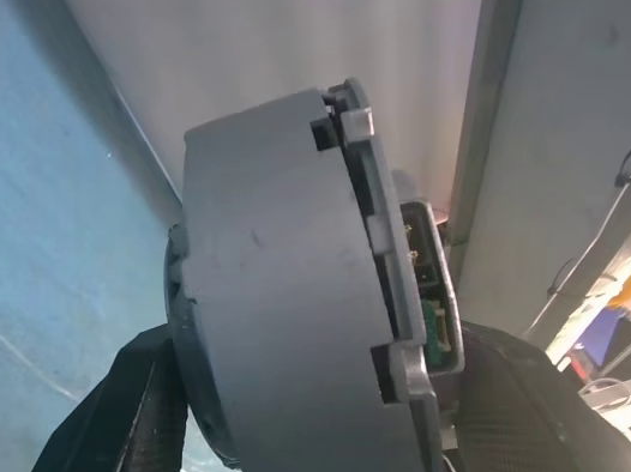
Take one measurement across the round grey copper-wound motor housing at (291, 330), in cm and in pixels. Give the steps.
Physical span ≈ 4.3 cm
Opposite edges: (177, 354), (421, 304)
Span in the image = √((421 − 177)² + (354 − 304)²) = 249 px
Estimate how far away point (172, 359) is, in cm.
8.8
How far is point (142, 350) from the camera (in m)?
0.085
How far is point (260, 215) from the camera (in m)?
0.076
